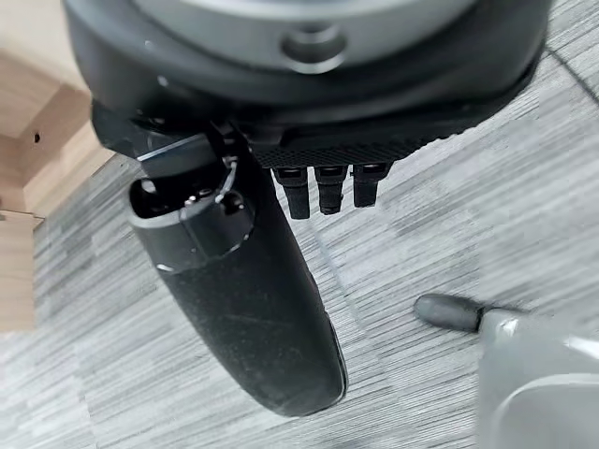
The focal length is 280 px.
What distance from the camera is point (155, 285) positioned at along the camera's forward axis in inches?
33.54

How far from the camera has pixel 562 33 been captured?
49.3cm

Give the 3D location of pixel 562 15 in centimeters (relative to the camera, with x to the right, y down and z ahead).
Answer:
(47.0, -38.4, 49.4)

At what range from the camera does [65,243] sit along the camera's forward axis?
1054mm

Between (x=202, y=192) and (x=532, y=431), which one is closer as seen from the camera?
(x=202, y=192)

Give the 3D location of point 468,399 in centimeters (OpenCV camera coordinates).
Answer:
(30.9, 30.5, 51.7)

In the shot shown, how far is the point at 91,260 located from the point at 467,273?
112.6 centimetres

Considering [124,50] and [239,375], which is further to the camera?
[239,375]

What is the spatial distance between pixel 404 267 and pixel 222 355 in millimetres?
553

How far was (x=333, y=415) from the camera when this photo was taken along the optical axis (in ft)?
2.001

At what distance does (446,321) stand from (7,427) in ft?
5.606

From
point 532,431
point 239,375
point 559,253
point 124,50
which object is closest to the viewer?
point 124,50

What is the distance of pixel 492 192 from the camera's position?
53.1 centimetres

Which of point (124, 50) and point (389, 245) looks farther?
point (389, 245)

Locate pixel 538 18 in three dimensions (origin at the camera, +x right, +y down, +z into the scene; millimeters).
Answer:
(39, -35, 46)

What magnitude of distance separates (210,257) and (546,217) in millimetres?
630

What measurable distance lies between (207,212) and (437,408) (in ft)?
2.124

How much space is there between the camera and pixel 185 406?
77.5 cm

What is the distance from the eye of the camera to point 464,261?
21.26 inches

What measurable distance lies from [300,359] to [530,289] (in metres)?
0.583

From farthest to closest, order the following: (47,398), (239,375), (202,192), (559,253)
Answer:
(47,398) > (559,253) > (239,375) > (202,192)

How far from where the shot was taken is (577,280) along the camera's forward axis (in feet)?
1.557

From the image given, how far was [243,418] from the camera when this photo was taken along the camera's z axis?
70.2cm
